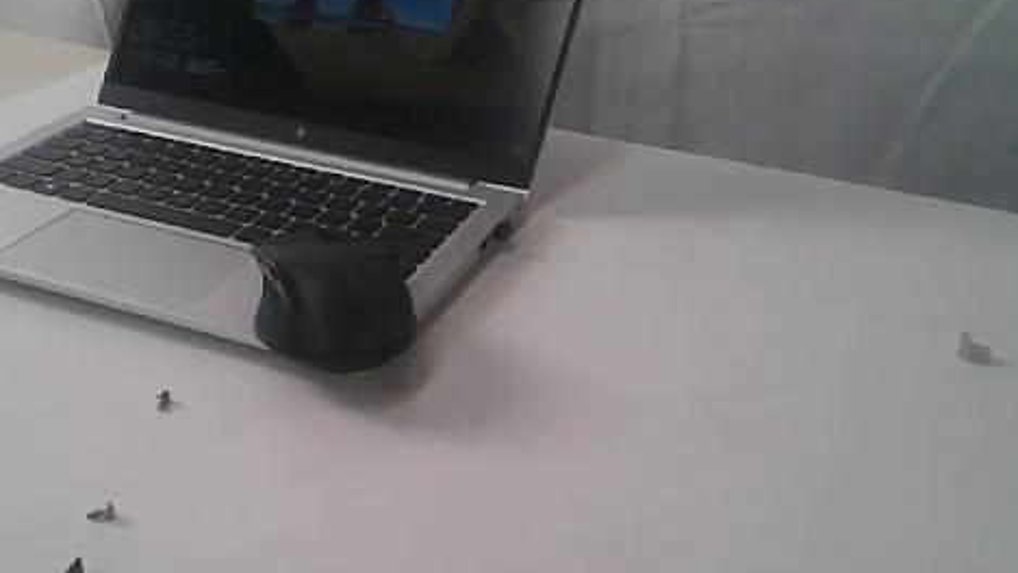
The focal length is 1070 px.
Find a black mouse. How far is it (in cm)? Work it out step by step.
Pixel: (337, 311)
Endpoints: (261, 301), (411, 301)
Apparent size = 411 - 261 = 150 px
Physical size ≈ 6.4 cm
Depth = focal length * physical size / apparent size = 1070 * 6.4 / 150 = 45.7 cm
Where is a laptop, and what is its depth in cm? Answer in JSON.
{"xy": [352, 85], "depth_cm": 63.7}
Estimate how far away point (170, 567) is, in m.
0.364
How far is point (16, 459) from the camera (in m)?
0.411
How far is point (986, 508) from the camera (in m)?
0.411
